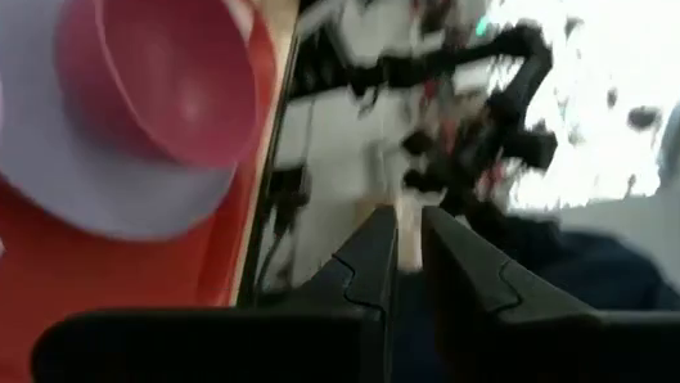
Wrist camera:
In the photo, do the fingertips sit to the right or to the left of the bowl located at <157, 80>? right
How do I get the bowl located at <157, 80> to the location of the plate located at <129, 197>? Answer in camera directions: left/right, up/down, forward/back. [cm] 0.5 left / 9.0 down / 2.9 back
